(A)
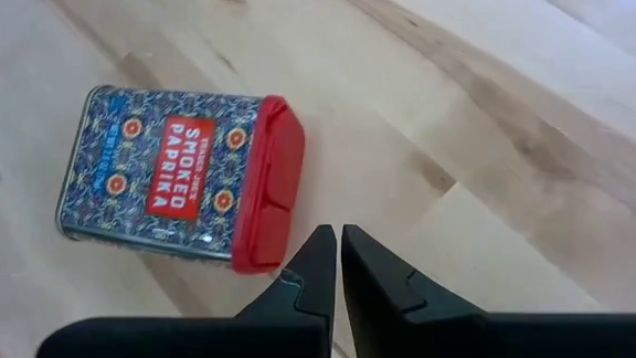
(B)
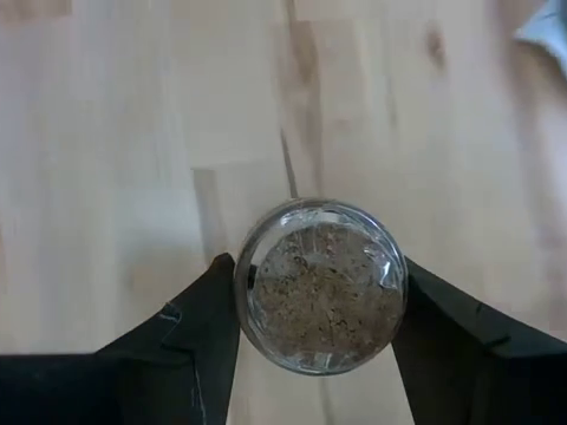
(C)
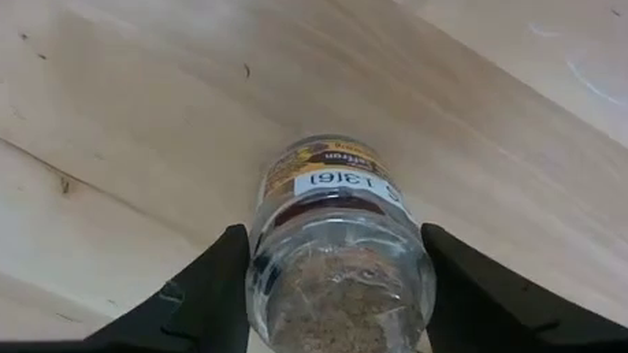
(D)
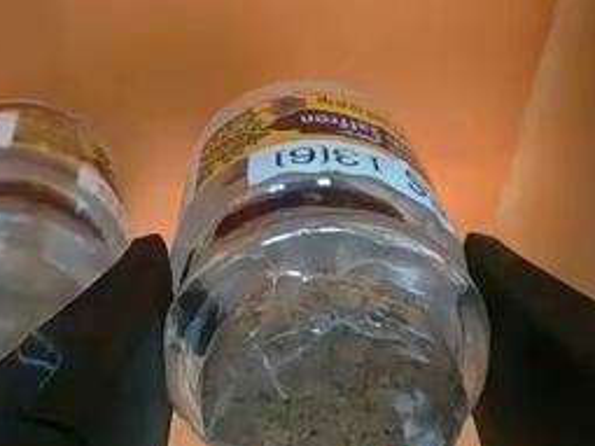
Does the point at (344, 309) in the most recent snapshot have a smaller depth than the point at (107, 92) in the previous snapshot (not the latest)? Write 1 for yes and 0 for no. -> 1
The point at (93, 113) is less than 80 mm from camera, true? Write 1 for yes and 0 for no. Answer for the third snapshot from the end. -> 0
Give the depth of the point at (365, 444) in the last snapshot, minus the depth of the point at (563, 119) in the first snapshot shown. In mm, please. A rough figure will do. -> -59 mm
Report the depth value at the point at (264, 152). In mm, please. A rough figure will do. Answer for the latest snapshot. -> about 106 mm
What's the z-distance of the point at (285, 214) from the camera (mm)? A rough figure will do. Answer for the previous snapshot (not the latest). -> about 94 mm
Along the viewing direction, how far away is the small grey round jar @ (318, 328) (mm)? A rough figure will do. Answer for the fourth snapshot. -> about 87 mm
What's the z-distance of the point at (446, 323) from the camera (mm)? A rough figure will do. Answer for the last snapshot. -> about 90 mm
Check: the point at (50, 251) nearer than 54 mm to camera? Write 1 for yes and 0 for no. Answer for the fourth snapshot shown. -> 0
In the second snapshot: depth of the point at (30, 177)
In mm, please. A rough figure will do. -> about 173 mm
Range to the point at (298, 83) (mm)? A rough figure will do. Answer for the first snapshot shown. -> about 178 mm
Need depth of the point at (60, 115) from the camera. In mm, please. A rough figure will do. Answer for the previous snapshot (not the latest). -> about 127 mm
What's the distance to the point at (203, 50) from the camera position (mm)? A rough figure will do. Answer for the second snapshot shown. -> about 182 mm
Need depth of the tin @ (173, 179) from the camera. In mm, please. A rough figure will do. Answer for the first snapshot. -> about 129 mm
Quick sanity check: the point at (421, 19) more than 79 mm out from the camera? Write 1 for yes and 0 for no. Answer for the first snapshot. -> 1
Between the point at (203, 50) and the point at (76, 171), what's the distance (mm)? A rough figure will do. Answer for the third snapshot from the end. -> about 82 mm
